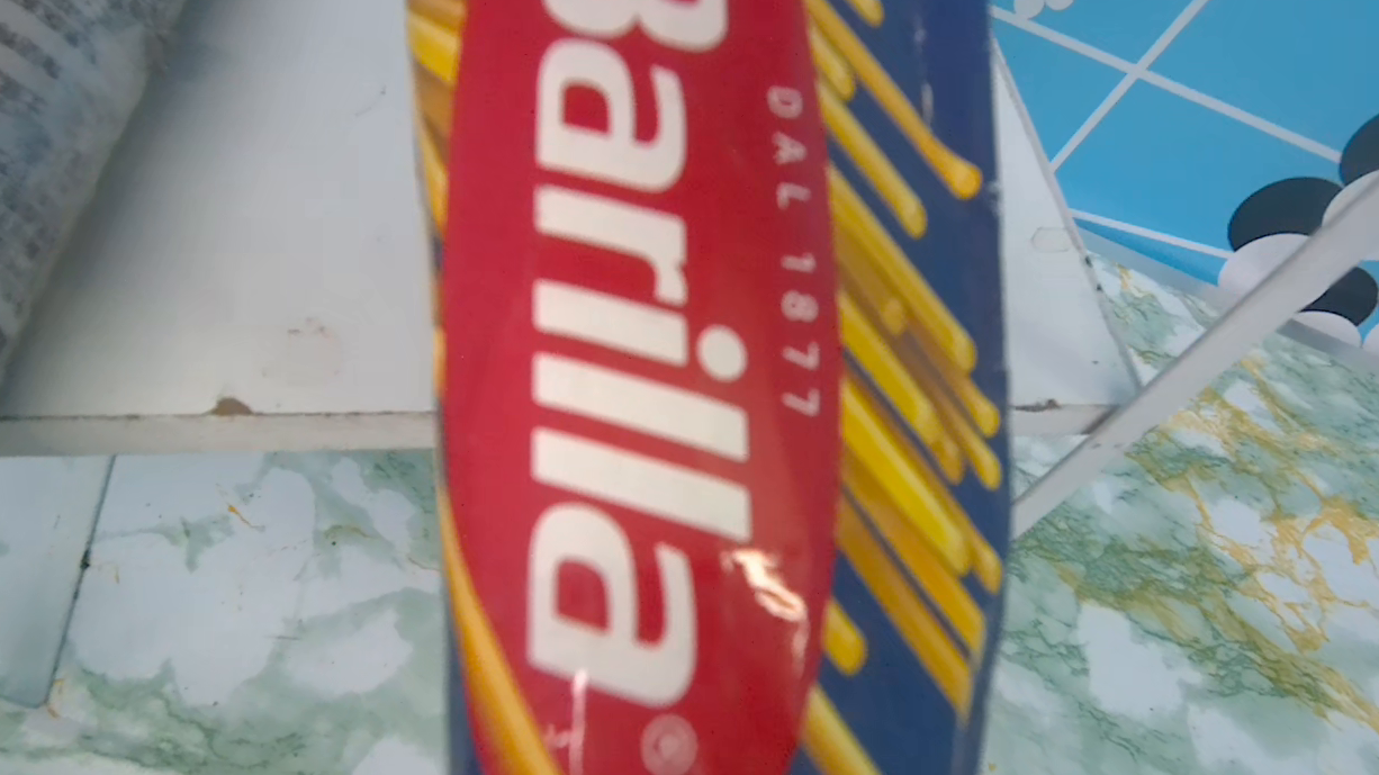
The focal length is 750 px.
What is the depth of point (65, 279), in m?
0.128
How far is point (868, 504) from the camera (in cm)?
6.4
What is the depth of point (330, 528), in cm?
27.9
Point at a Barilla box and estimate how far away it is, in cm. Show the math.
Position in the image: (702, 73)
Opposite edges: (441, 467), (1005, 444)
Size in the image = √((1005 − 441)² + (467 − 444)²) = 564 px
Physical size ≈ 5.0 cm
Distance from the camera = focal length × physical size ÷ size in the image = 750 × 5.0 ÷ 564 = 6.6 cm
